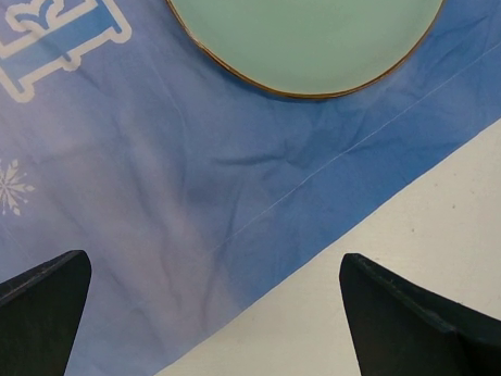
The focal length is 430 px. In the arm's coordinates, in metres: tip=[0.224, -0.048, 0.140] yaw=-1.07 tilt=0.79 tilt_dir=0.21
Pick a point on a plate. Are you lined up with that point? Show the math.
Plate: at (311, 21)
Spot straight below the gripper: (167, 213)
Offset right in the image ≈ 0.090 m
Offset up in the image ≈ 0.121 m
Image right, in the arm's axes = (cos(yaw), sin(yaw)) = (cos(-1.07), sin(-1.07)) = (0.480, -0.877)
Image up, in the arm's axes = (-sin(yaw), cos(yaw)) = (0.877, 0.480)
Move = offset right * image right + offset up * image up = 0.090 * (0.480, -0.877) + 0.121 * (0.877, 0.480) = (0.149, -0.021) m
New position = tip + move = (0.224, -0.048) + (0.149, -0.021) = (0.373, -0.069) m
Distance to move = sqrt(0.149^2 + (-0.021)^2) = 0.150 m
Lined up (within 0.02 m)? 0.150 >= 0.02, so no
